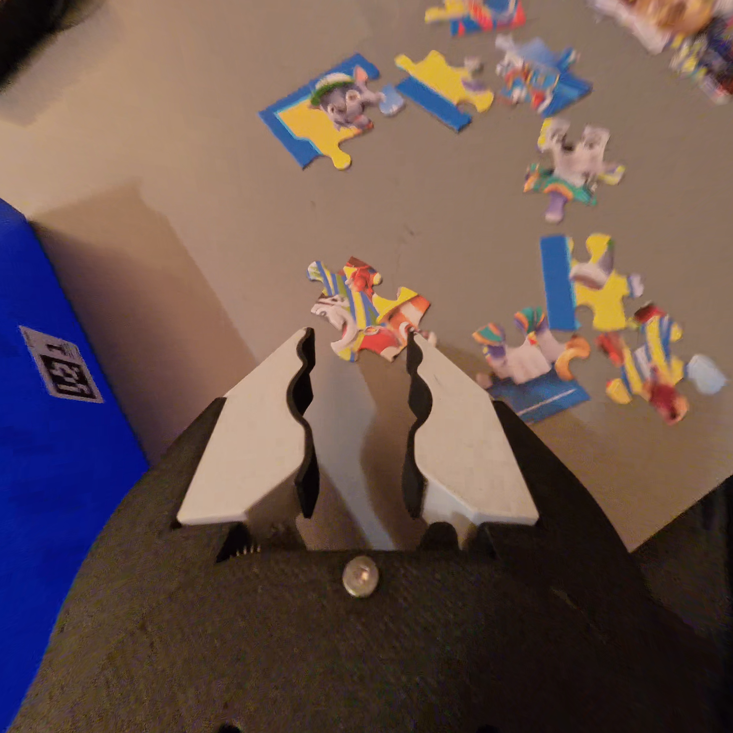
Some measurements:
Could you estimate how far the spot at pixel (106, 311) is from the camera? approx. 19.0 cm
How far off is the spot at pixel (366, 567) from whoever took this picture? approx. 5.2 cm
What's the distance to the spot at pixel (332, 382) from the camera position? approx. 17.7 cm
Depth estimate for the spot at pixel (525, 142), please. approx. 20.7 cm
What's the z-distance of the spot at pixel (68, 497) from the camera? approx. 11.3 cm
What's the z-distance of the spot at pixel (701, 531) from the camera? approx. 22.0 cm
